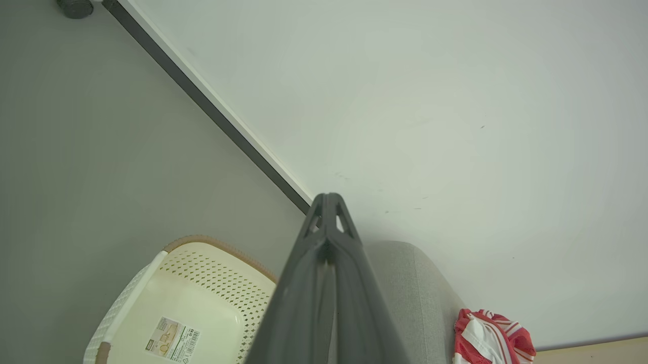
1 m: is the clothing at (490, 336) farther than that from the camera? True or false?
false

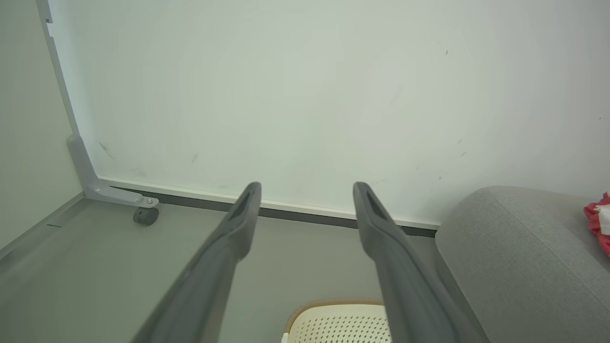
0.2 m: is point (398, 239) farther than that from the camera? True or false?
false

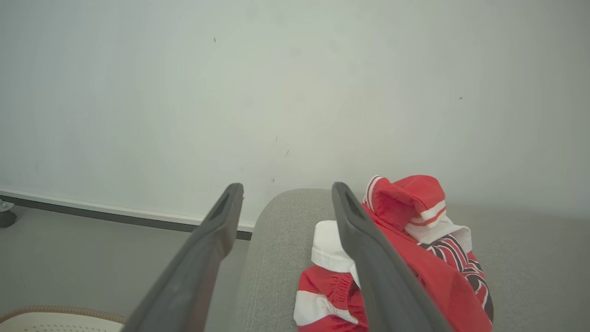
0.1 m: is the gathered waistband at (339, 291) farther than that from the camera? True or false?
true

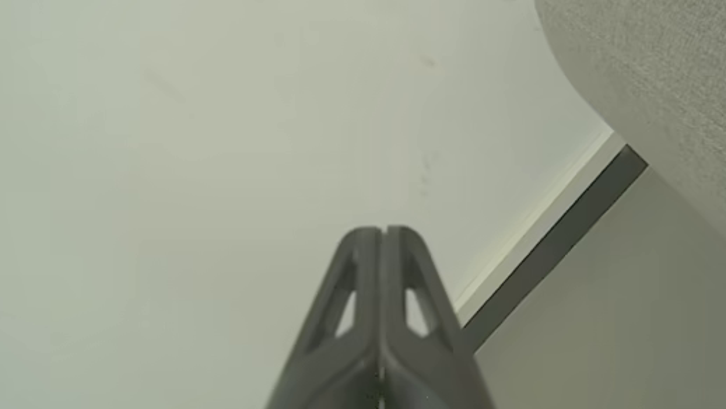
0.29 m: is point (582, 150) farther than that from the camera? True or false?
true

